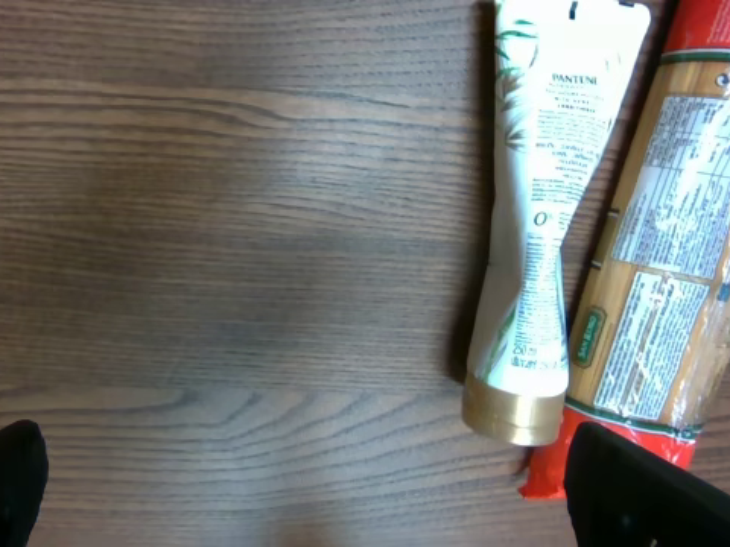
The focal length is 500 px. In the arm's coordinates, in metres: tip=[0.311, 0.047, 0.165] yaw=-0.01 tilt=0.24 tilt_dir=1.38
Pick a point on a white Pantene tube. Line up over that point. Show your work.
White Pantene tube: at (568, 43)
Where the gripper would land: (283, 268)
Offset right in the picture ≈ 0.128 m
Offset up in the picture ≈ 0.109 m
Picture right, in the arm's axes = (cos(yaw), sin(yaw)) = (cos(-0.01), sin(-0.01)) = (1.000, -0.010)
Picture up, in the arm's axes = (-sin(yaw), cos(yaw)) = (0.010, 1.000)
Move = offset right · picture right + offset up · picture up = 0.128 · (1.000, -0.010) + 0.109 · (0.010, 1.000) = (0.129, 0.108) m
New position = tip + move = (0.311, 0.047) + (0.129, 0.108) = (0.440, 0.155) m
Distance to move = √(0.129² + 0.108²) = 0.168 m
Already lined up (within 0.02 m)? 0.168 ≥ 0.02, so no
